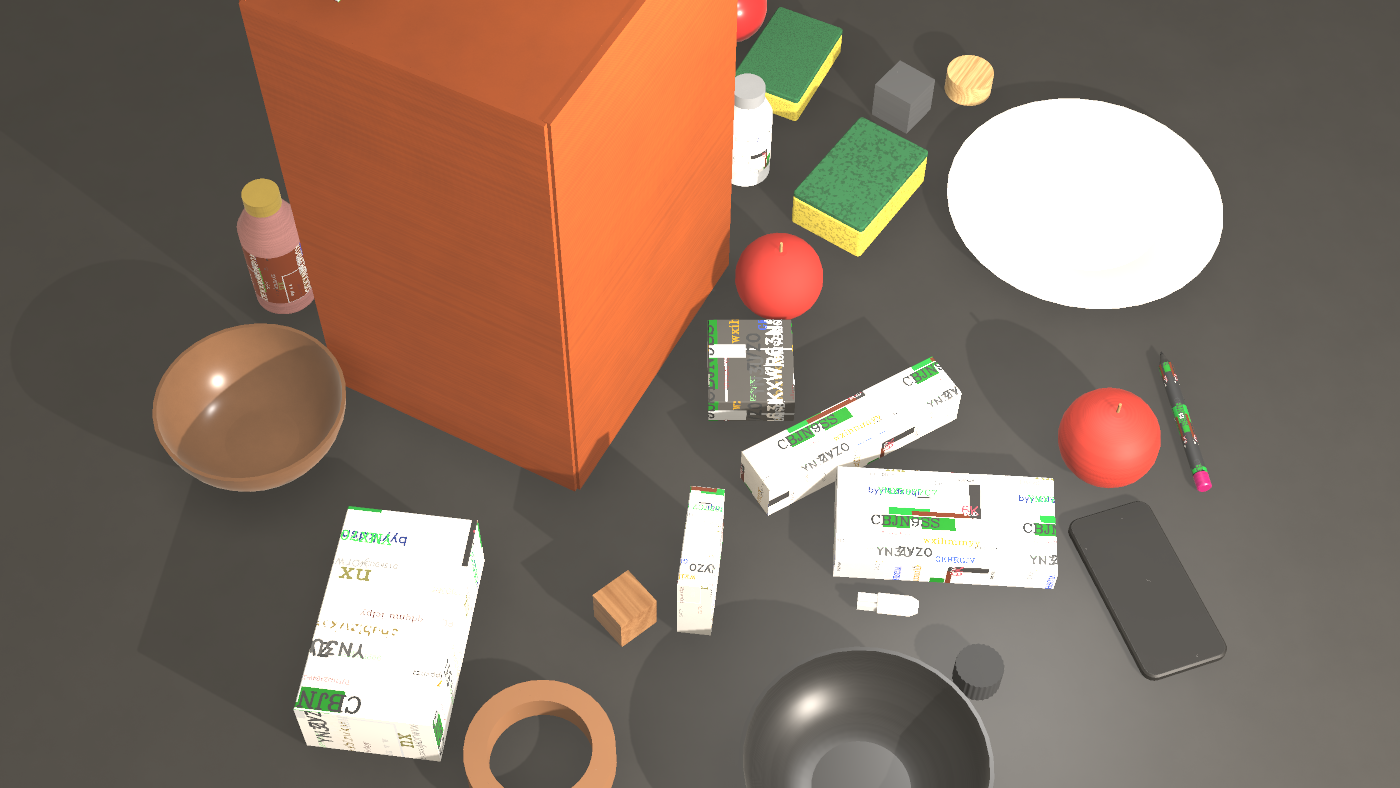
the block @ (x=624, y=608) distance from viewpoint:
4.7 feet.
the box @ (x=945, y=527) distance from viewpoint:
4.9 feet.
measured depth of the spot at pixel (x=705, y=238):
5.1 feet.
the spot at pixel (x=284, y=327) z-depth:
5.1 feet.
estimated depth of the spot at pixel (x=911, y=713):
4.6 feet.
